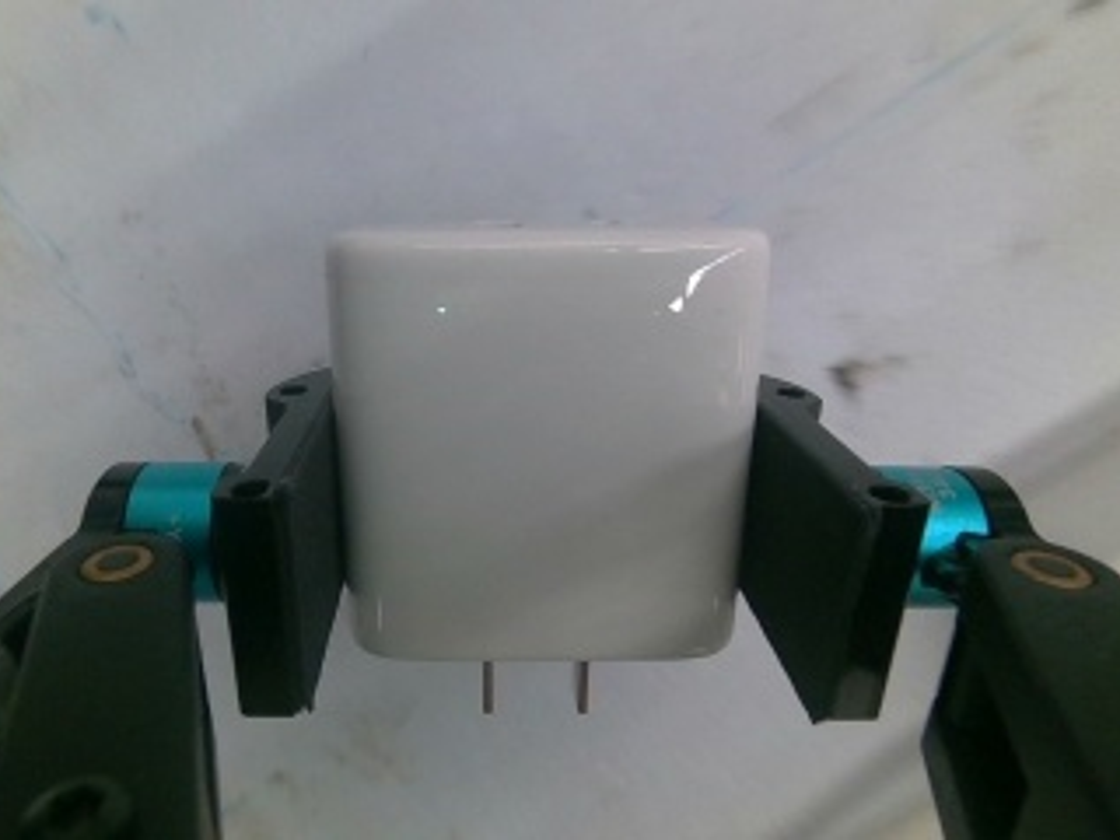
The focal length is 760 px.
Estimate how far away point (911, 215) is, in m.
0.139
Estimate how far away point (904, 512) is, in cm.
7.1
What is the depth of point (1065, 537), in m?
0.150
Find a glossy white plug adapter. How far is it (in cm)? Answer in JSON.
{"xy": [544, 351], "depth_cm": 8.7}
